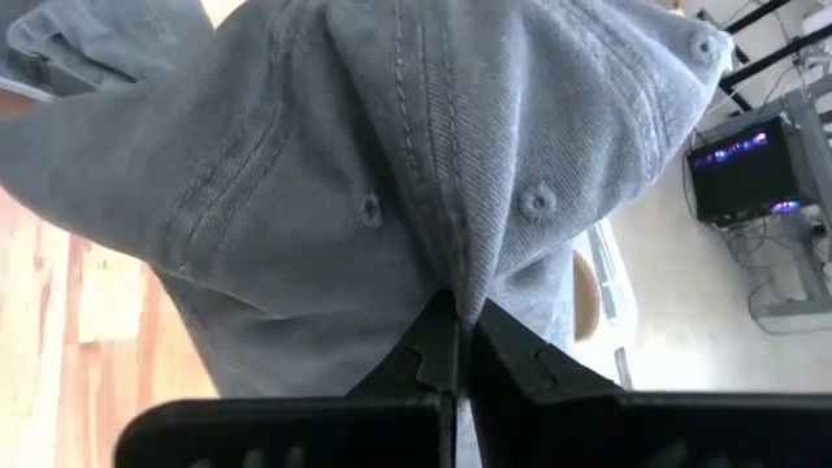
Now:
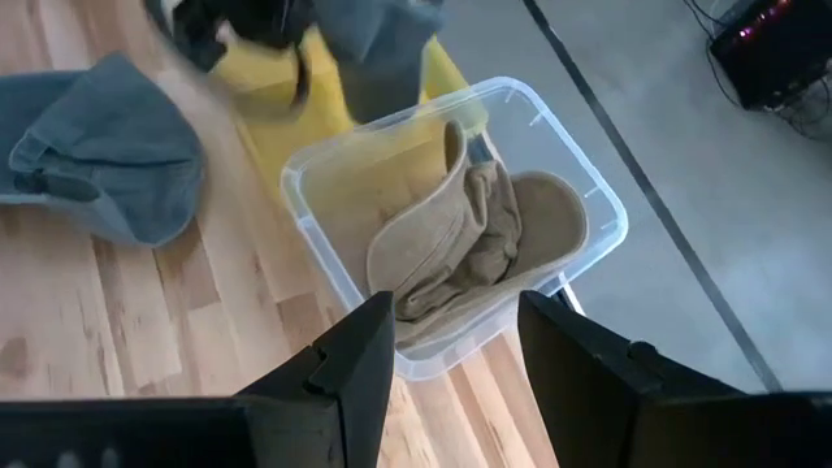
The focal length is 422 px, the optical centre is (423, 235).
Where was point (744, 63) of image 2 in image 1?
[709, 180]
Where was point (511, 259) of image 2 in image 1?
hidden
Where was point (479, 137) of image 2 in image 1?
hidden
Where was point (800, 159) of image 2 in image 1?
[726, 279]
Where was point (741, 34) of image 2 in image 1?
[716, 154]
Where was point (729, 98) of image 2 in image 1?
[689, 206]
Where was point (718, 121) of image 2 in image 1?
[674, 223]
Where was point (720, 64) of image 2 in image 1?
[691, 174]
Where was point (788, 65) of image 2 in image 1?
[743, 196]
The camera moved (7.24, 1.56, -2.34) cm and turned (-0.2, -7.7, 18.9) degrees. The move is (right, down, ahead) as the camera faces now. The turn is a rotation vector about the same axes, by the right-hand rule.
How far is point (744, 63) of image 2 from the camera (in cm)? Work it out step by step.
Match in image 1: (709, 180)
Lens distortion: small
Without the rotation = (709, 180) rotated by (0.2, 7.7, -18.9) degrees = (761, 63)
Parallax in x = 761 - 744 = 17 px
Pixels from centre = 761 - 423 = 338 px
Depth = (focal length * move right - pixels from centre * move ahead) / parallax = (422 * 7.24 - 338 * (-2.34)) / 17 = (3055.28 - (-790.92)) / 17 = 3846.2 / 17 = 226.2 cm
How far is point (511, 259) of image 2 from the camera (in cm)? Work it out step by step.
Match in image 1: hidden, so can't triangulate
Estimated depth ≈ 40.4 cm
